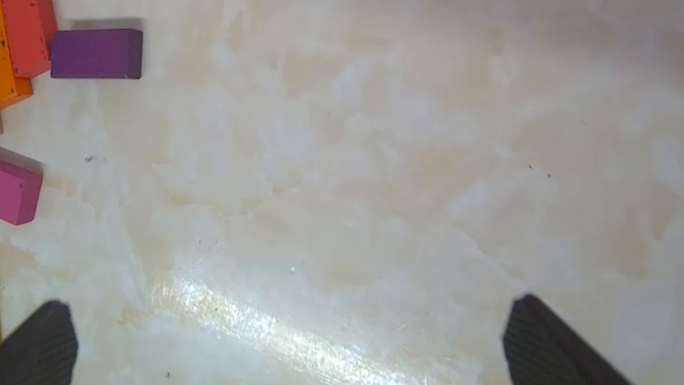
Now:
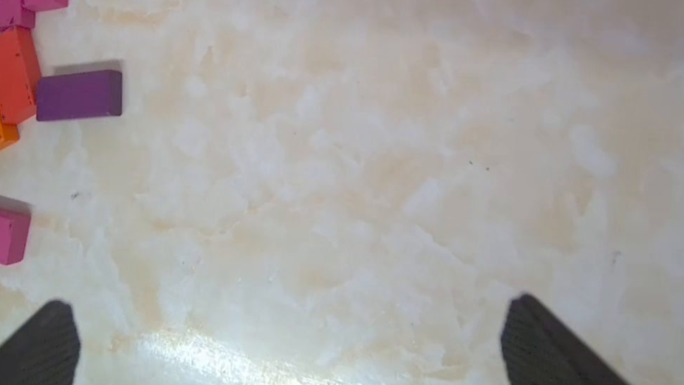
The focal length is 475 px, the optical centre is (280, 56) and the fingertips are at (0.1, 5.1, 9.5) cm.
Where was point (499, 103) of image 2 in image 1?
[569, 102]
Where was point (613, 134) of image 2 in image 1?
out of view
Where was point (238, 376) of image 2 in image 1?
[251, 366]
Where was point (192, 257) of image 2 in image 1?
[210, 237]
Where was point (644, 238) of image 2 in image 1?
out of view
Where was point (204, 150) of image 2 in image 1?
[228, 124]
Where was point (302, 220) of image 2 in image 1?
[331, 210]
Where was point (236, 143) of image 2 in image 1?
[263, 119]
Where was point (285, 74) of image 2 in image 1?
[322, 49]
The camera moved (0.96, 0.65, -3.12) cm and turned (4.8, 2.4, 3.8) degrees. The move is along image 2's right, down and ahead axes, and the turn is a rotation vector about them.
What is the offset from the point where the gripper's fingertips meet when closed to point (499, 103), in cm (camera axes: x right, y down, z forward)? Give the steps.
In image 1: (569, 102)
Lens distortion: small
With the camera's turn undone = (569, 102) rotated by (-4.8, -2.4, -3.8) degrees = (549, 123)
Shift in x = 549 - 499 = 50 px
Pixels from centre = 549 - 280 = 269 px
Depth = (focal length * move right - pixels from centre * move ahead) / shift = (475 * 0.96 - 269 * (-3.12)) / 50 = (456 - (-839.28)) / 50 = 1295.28 / 50 = 25.9 cm
Right of the camera ≈ 12.0 cm
Down from the camera ≈ 2.4 cm
From the fingertips = (right, down, depth) - fingertips = (12.0, 2.4, 25.9) - (0.1, 5.1, 9.5) = (11.9, -2.7, 16.4) cm
Would closing now pinch that exact spot? no
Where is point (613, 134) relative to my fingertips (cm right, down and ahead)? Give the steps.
In image 1: out of view, so can't triangulate
Estimated depth ≈ 24.4 cm
Right of the camera ≈ 17.2 cm
Down from the camera ≈ 3.7 cm
From the fingertips = (right, down, depth) - fingertips = (17.2, 3.7, 24.4) - (0.1, 5.1, 9.5) = (17.1, -1.4, 14.9) cm
Would closing now pinch that exact spot? no
